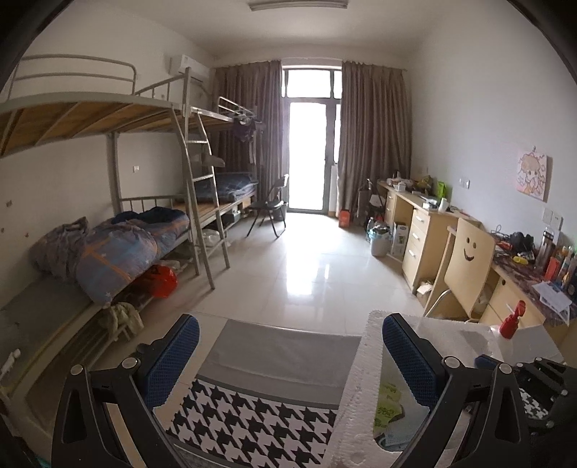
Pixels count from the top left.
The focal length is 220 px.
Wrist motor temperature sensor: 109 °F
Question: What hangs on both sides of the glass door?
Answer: Brown curtains.

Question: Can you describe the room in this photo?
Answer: It is a tall, white-walled room that looks like a dormitory, with metal bunk beds along the left side and wooden desks and chairs along the right. Brown curtains hang on either side of a bright glass door at the far end. The floor is pale and shiny, and a black-and-white patterned surface is in the foreground.

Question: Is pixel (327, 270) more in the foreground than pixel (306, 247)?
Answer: Yes.

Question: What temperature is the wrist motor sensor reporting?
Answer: The wrist motor sensor is reporting 109 °F.

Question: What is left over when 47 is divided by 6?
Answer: The remainder is 5, because 6 times 7 is 42.

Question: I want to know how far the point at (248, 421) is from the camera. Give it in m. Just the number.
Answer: 0.24

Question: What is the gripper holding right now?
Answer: Nothing that can be seen.

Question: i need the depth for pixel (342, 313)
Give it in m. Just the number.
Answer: 1.55

